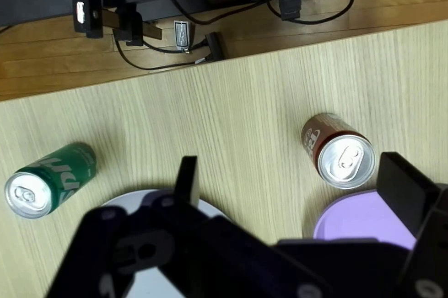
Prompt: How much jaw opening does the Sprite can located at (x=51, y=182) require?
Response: 5.6 centimetres

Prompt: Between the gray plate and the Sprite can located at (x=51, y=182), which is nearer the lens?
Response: The Sprite can

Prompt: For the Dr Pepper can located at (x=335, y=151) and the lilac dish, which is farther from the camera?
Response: The lilac dish

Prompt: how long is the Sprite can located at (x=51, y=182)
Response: 10.9 centimetres

